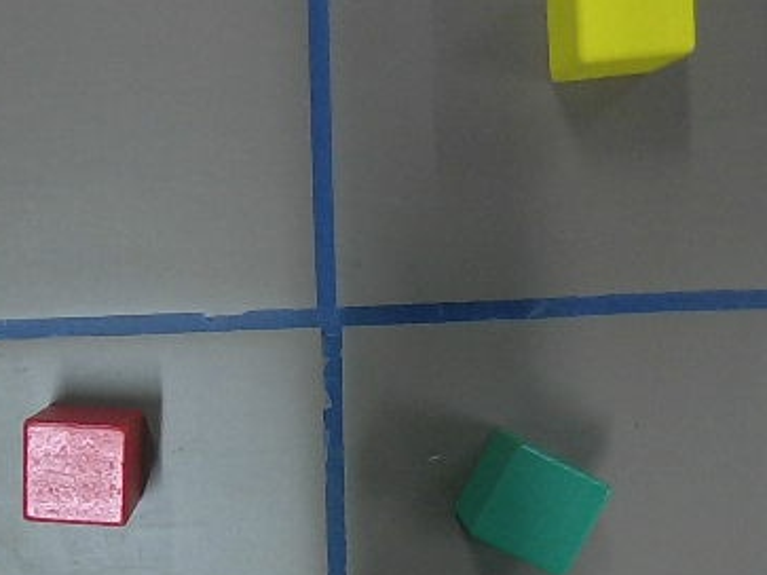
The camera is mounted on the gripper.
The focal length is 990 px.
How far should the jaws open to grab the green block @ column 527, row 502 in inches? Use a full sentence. The span of the green block @ column 527, row 502 from edge to edge is 2.4 in.
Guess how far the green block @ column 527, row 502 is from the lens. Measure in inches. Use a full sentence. Looking through the camera, the green block @ column 527, row 502 is about 18.7 in away.
